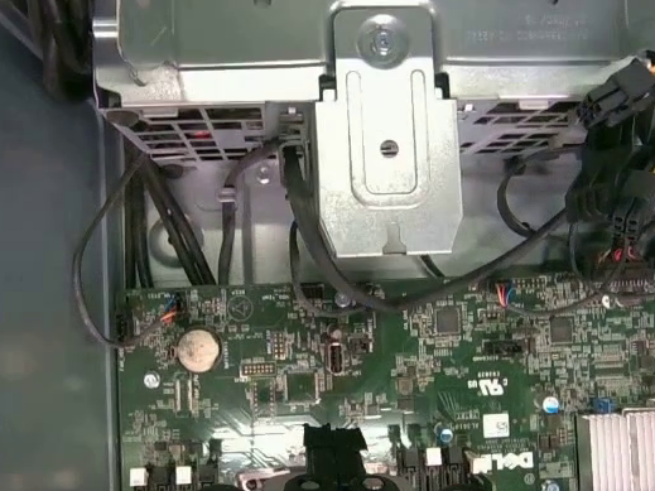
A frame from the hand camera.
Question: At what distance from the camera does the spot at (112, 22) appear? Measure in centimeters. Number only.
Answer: 10.8

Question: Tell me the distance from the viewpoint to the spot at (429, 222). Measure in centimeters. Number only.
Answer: 17.0

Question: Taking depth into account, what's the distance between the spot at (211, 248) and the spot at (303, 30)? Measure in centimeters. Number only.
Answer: 12.8

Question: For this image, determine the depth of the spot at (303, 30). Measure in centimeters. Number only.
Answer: 17.0

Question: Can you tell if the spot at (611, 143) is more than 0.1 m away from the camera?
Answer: Yes.

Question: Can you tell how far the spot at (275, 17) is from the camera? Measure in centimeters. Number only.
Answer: 17.0

